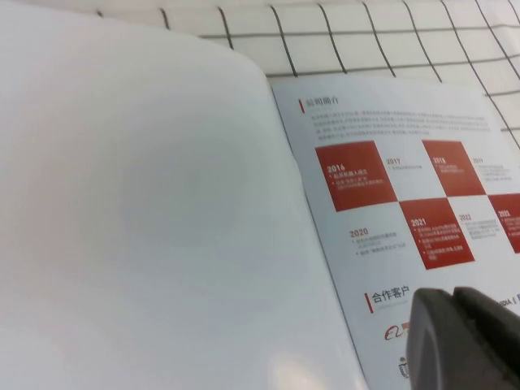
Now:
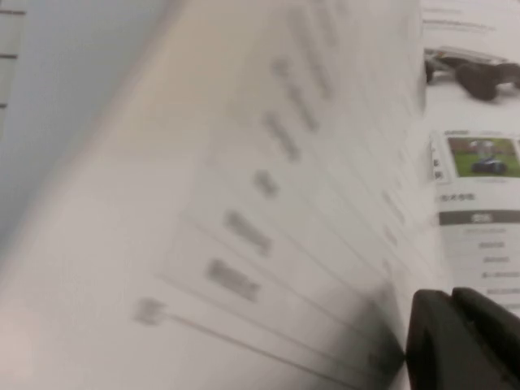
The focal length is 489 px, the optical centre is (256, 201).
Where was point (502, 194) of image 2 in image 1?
[401, 254]
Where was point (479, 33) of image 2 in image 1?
[346, 89]
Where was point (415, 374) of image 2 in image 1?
on the gripper
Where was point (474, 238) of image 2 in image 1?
[391, 303]
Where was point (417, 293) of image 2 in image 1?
on the gripper
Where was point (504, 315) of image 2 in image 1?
on the gripper
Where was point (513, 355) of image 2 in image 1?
on the gripper
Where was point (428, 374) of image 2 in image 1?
on the gripper
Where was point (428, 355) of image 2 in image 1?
on the gripper
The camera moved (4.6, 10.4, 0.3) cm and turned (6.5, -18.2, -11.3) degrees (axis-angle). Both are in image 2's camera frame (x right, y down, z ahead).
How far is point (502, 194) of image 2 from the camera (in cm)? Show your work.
In image 1: (401, 254)
Lens distortion: small
Without the rotation = (401, 254) rotated by (-6.5, 18.2, 11.3) degrees = (577, 375)
Shift in y = 375 - 194 = 181 px
Pixels from centre = 375 - 201 = 174 px
Depth = (focal length * move down - pixels from centre * move ahead) / shift = (489 * 10.4 - 174 * 0.3) / 181 = (5085.6 - 52.2) / 181 = 5033.4 / 181 = 27.8 cm
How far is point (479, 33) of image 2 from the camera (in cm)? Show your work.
In image 1: (346, 89)
Lens distortion: small
Without the rotation = (346, 89) rotated by (-6.5, 18.2, 11.3) degrees = (537, 174)
Shift in y = 174 - 33 = 141 px
Pixels from centre = 174 - 201 = -27 px
Depth = (focal length * move down - pixels from centre * move ahead) / shift = (489 * 10.4 - (-27) * 0.3) / 141 = (5085.6 - (-8.1)) / 141 = 5093.7 / 141 = 36.1 cm
